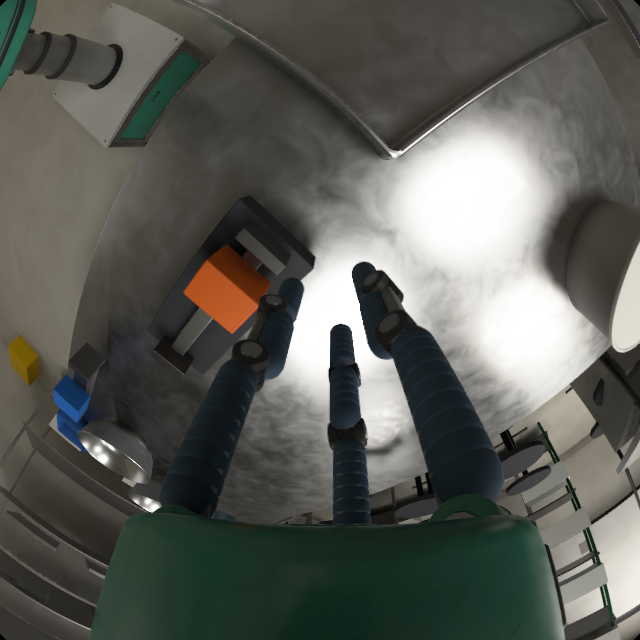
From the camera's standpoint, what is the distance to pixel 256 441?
0.610 metres

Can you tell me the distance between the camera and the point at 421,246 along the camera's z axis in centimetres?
35.4

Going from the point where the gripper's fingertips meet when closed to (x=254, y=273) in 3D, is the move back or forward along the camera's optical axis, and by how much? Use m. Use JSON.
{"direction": "forward", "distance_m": 0.125}

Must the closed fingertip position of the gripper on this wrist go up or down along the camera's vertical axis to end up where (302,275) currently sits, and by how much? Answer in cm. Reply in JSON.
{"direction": "up", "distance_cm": 4.5}

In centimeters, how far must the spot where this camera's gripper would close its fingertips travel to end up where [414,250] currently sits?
24.6

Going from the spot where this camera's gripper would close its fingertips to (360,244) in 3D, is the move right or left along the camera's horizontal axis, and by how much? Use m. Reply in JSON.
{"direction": "right", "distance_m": 0.048}

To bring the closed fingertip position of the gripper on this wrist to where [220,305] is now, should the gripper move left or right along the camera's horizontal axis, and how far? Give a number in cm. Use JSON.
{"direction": "left", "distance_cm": 10.8}

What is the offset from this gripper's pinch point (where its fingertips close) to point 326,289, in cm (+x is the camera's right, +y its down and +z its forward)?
(0.2, -3.7, 22.9)

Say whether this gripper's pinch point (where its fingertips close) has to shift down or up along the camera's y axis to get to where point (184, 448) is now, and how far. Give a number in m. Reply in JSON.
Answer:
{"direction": "down", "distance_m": 0.042}

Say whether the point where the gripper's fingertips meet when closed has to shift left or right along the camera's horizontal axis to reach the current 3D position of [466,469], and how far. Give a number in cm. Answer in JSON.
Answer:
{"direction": "right", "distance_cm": 2.0}

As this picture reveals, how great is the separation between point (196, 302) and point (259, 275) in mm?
78

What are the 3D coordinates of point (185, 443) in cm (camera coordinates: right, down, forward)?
(-3.7, 3.4, 6.3)

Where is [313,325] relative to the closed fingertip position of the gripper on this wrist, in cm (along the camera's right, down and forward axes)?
(-1.8, 1.6, 26.2)

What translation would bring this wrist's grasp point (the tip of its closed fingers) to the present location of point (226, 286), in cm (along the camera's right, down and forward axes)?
(-9.8, -2.5, 8.3)

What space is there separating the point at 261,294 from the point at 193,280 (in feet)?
0.237

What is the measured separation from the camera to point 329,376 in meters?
0.156

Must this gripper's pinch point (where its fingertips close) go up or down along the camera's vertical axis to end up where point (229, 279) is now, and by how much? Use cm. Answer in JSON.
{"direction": "up", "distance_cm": 3.1}

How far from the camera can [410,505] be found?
119.2 centimetres

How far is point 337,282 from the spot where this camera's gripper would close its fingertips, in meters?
0.228

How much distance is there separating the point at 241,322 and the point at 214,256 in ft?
0.239
